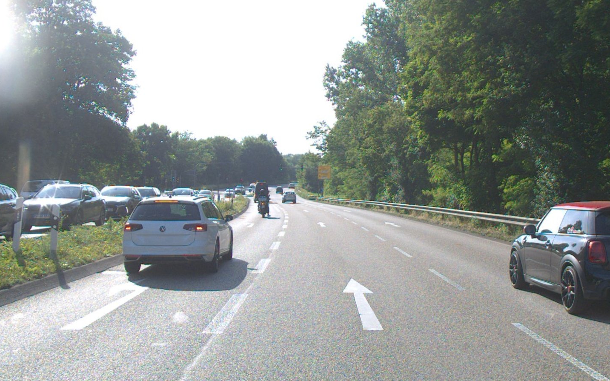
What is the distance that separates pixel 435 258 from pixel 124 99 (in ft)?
214

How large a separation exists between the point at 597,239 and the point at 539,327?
1.43 m

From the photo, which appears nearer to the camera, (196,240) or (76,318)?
(76,318)

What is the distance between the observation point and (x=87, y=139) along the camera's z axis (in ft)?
202

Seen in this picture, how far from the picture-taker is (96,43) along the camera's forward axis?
64.8 m

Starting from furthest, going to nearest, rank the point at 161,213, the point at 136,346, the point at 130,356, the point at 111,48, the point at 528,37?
1. the point at 111,48
2. the point at 528,37
3. the point at 161,213
4. the point at 136,346
5. the point at 130,356

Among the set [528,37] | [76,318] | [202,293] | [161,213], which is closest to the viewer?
[76,318]

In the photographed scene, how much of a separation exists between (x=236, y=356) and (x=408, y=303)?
12.6 ft

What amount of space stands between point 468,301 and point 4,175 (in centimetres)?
4809

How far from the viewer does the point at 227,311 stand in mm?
9212

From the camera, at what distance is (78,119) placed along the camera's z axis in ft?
202

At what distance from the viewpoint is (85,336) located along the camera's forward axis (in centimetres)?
768

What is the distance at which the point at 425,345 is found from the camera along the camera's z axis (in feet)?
23.2

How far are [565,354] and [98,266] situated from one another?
10154 millimetres

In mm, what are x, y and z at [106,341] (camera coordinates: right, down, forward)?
(-2128, 1542, 7453)

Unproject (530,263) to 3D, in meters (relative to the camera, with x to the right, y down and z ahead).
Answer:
(3.52, 1.09, 10.60)

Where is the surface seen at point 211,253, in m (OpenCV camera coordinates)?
(-1.73, 1.12, 12.83)

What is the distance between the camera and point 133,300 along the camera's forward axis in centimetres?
1007

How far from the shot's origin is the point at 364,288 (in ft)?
36.7

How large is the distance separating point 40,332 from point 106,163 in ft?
205

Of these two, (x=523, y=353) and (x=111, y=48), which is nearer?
(x=523, y=353)

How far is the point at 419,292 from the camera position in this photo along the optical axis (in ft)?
35.6

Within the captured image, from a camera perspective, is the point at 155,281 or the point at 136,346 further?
the point at 155,281
